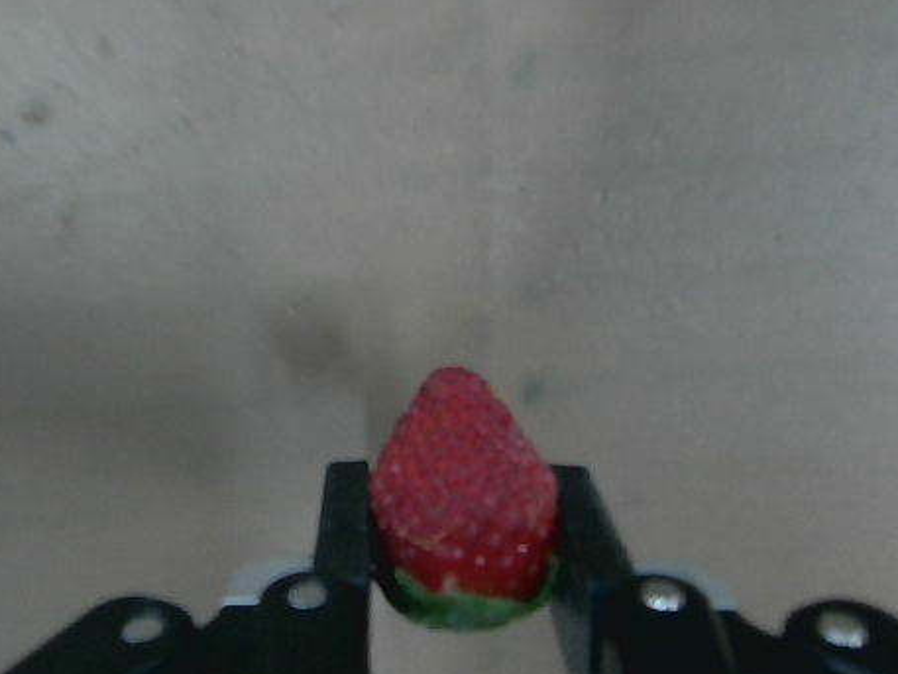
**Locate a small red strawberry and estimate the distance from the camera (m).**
(466, 486), 0.135 metres

